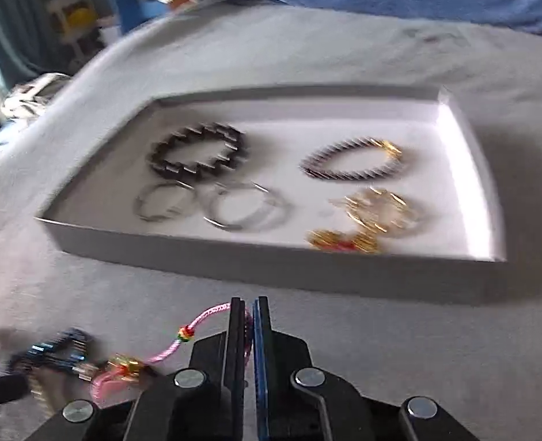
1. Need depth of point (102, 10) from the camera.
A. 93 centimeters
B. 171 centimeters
B
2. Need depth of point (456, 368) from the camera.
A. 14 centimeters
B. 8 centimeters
A
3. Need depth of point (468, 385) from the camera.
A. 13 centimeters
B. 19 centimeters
A
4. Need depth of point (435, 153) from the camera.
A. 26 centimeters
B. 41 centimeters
A
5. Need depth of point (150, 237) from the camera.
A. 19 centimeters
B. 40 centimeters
A
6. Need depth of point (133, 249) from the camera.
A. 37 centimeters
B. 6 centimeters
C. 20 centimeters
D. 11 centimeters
C
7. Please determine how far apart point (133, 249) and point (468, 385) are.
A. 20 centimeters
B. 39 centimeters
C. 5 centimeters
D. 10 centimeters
A
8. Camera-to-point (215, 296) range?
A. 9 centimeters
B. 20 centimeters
B
